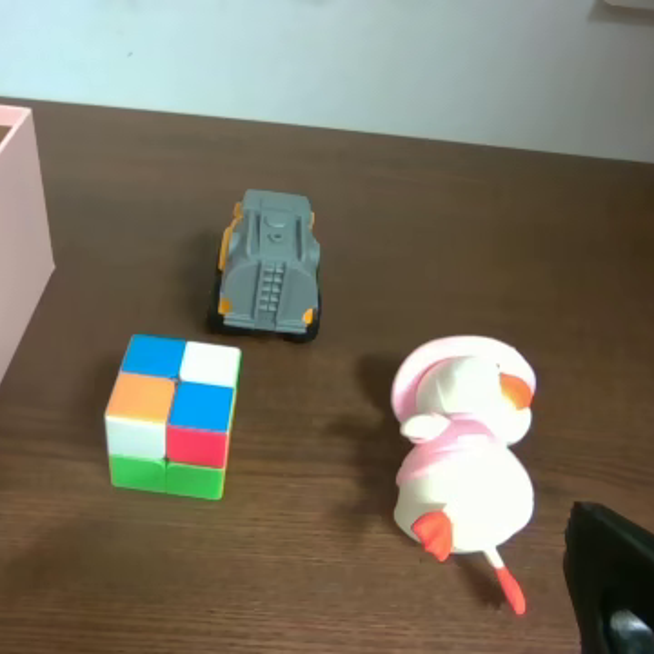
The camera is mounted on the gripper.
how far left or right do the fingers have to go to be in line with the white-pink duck right: 8.7 centimetres
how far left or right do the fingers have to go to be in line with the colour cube left: 3.0 centimetres
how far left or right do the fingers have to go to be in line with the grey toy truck right: 1.1 centimetres
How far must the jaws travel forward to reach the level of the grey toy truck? roughly 20.8 centimetres
